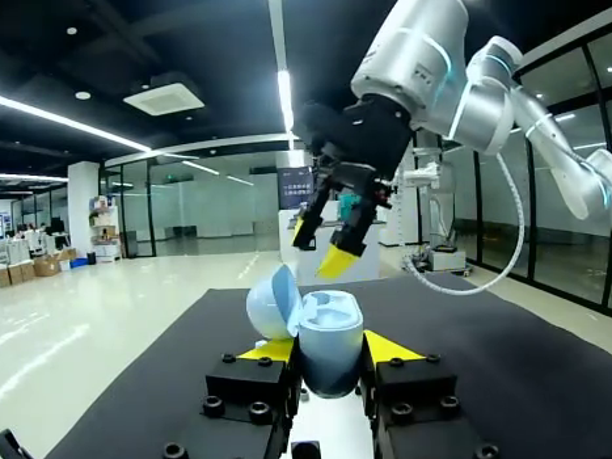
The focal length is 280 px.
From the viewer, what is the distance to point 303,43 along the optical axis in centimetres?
257.6

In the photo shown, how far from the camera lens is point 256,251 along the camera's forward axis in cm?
499.1

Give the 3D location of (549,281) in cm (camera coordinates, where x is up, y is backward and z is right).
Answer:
(-52.0, -188.7, 236.4)

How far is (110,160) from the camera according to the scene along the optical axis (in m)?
4.97

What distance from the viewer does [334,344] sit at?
0.09 metres

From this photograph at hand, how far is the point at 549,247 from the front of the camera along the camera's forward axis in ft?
6.37

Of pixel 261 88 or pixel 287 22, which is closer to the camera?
pixel 287 22

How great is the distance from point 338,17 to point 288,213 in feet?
9.13

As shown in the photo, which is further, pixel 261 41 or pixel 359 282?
pixel 261 41

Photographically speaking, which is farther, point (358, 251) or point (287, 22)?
point (287, 22)

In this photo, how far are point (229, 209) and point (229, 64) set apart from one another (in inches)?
107.83

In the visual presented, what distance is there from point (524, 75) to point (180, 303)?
433.1cm

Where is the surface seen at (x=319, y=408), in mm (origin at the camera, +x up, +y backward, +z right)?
(-188, -246, 8)

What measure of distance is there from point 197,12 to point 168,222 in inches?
158.43

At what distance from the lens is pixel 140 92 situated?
8.954 ft

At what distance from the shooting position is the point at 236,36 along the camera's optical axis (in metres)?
2.33

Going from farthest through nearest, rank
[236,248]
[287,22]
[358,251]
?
[236,248], [287,22], [358,251]

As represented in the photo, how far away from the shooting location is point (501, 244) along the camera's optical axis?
2.74 meters

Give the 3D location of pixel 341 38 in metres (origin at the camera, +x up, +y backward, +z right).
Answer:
(2.083, -2.479, 0.321)

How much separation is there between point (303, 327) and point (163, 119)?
5134 millimetres

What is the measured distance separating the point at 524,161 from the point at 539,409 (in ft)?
10.19

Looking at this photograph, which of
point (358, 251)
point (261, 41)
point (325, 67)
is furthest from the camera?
point (325, 67)

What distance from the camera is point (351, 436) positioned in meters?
0.20
